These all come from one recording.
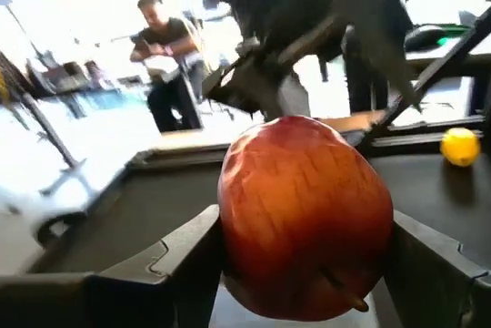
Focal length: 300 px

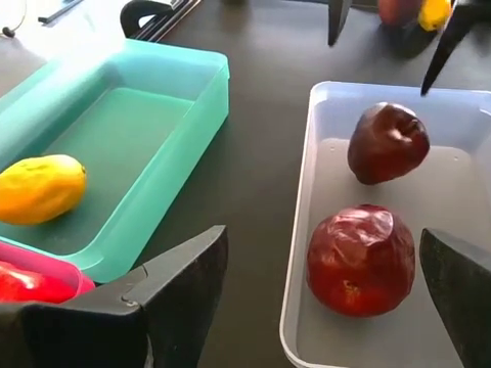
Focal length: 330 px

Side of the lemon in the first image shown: right.
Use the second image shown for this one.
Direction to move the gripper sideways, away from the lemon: right.
